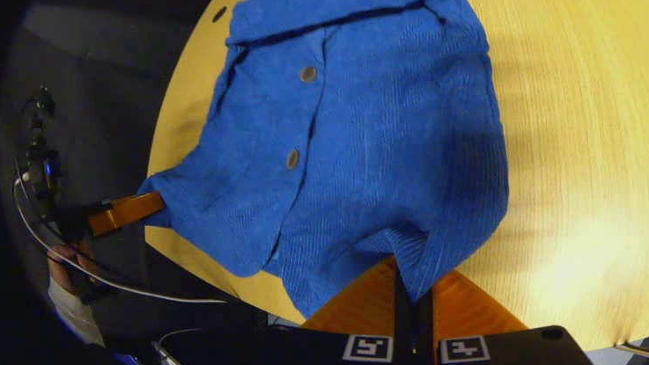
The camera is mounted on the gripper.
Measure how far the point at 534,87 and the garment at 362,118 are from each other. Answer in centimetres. roughly 16.4 cm
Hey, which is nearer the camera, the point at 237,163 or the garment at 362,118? the garment at 362,118
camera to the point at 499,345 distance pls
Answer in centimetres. roughly 5.7 cm
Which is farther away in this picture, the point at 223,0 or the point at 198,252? the point at 223,0
